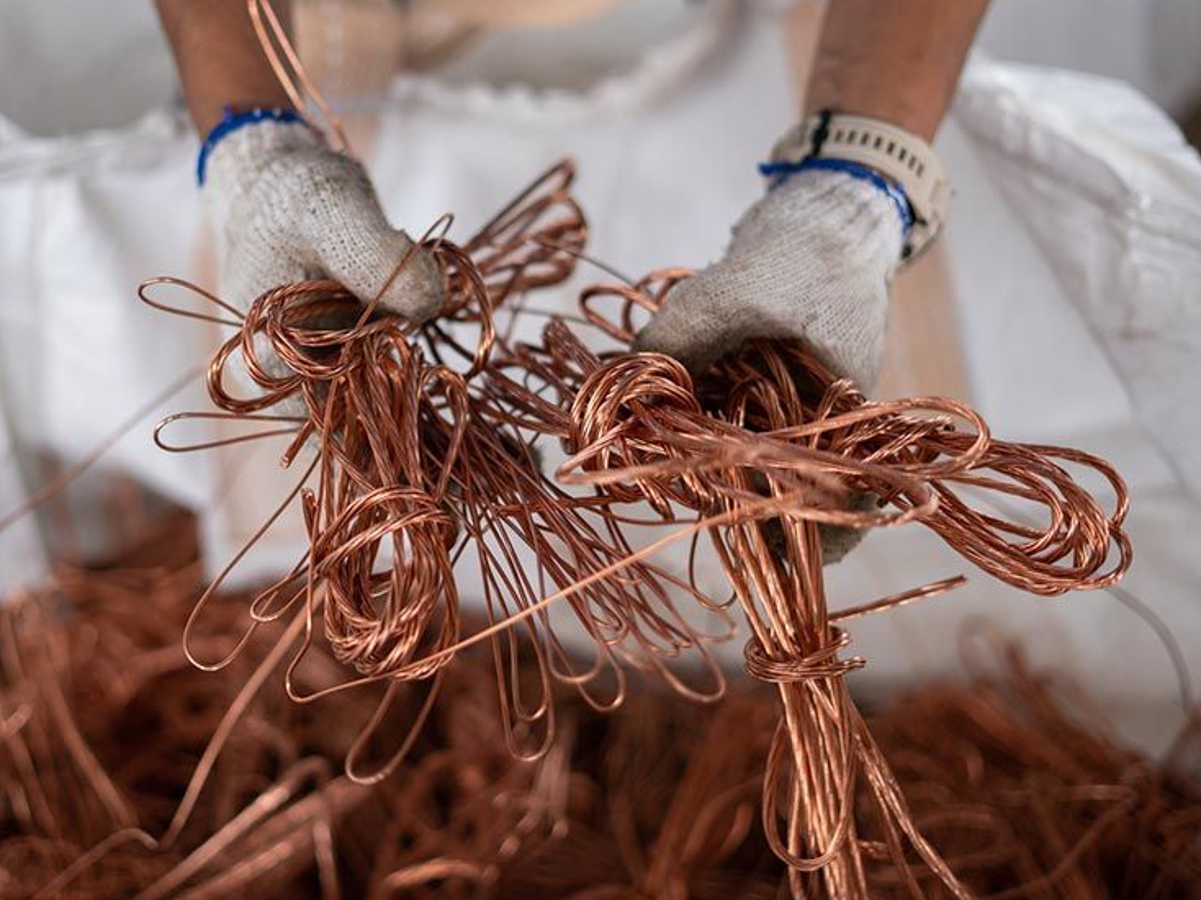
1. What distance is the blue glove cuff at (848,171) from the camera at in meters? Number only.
0.728
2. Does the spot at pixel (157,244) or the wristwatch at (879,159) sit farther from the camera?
spot at pixel (157,244)
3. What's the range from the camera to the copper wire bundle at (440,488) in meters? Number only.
0.635
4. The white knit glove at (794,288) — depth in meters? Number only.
0.680
